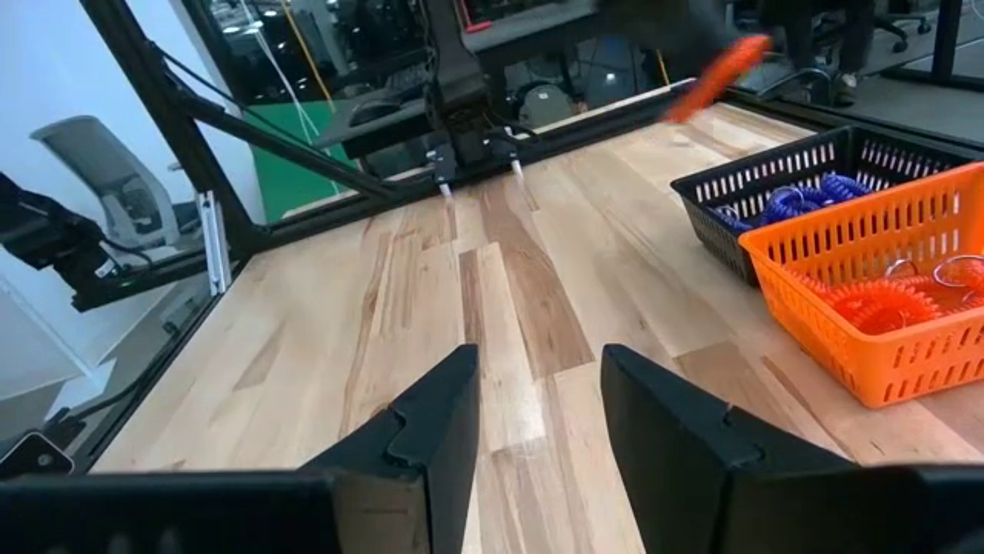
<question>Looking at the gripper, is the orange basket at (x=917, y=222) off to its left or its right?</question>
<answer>The orange basket at (x=917, y=222)? right.</answer>
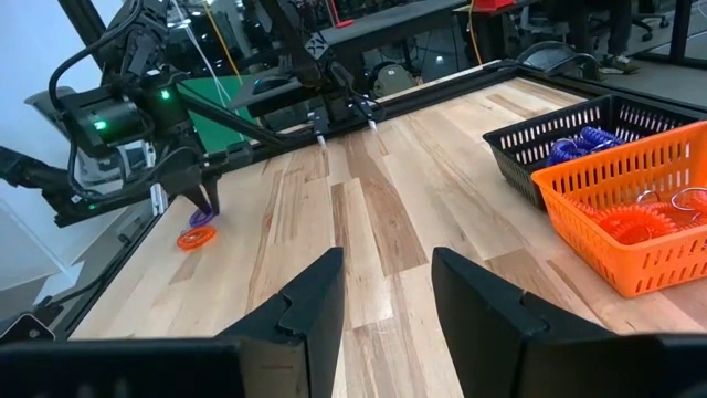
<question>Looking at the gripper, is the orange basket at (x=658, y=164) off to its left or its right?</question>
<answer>The orange basket at (x=658, y=164)? right.</answer>
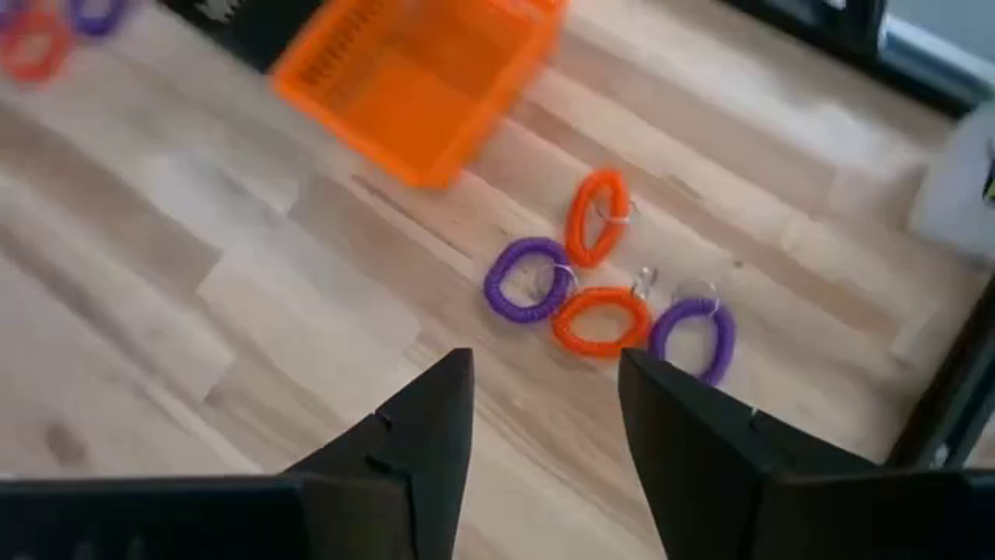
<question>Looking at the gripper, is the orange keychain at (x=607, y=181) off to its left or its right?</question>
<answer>The orange keychain at (x=607, y=181)? right.</answer>
